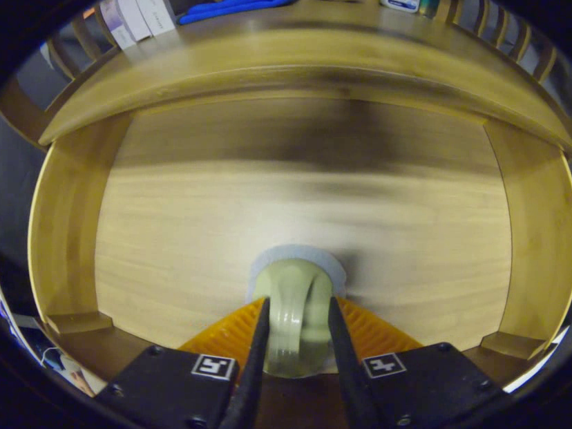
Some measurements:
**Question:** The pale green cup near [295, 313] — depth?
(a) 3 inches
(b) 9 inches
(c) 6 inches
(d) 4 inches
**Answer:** d

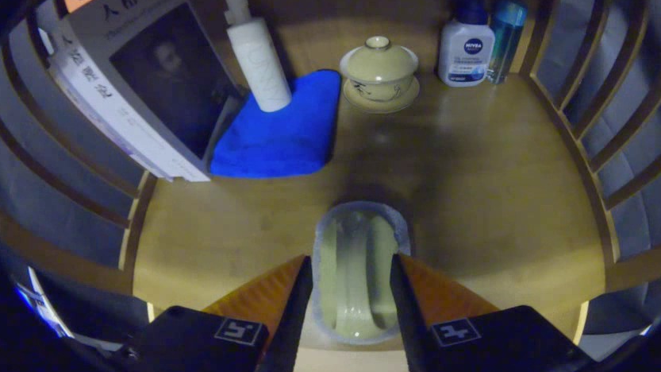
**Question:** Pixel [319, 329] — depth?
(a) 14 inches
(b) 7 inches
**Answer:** b

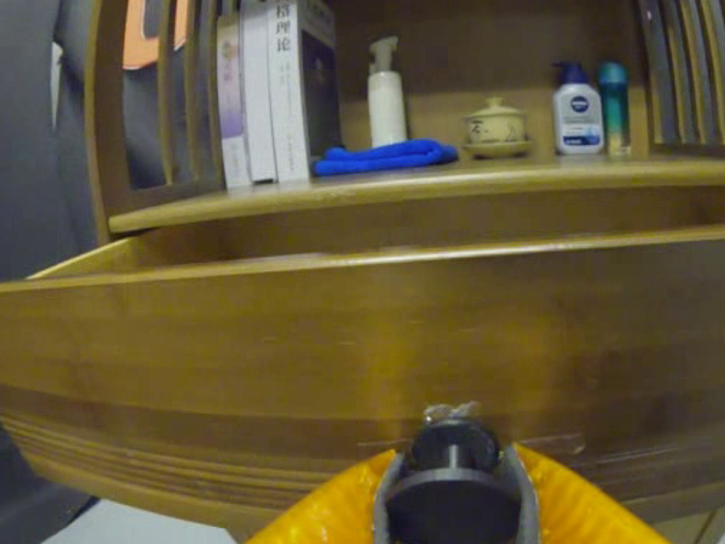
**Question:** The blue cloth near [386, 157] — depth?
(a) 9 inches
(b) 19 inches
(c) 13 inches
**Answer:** b

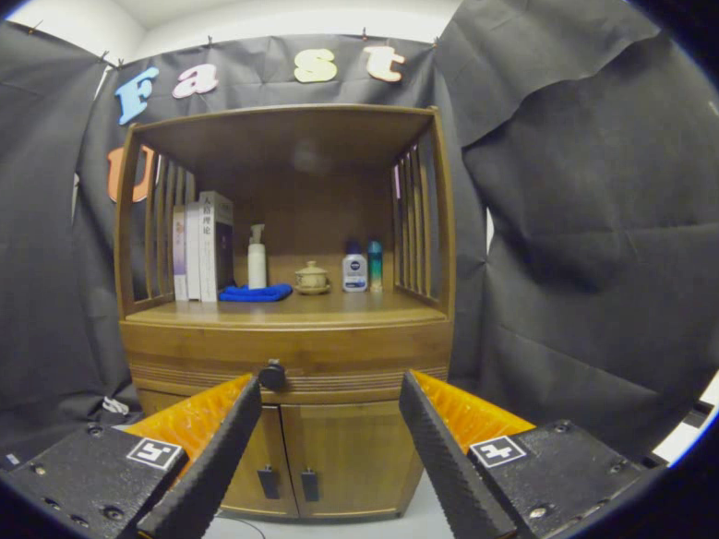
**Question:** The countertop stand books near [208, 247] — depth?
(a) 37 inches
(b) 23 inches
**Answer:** b

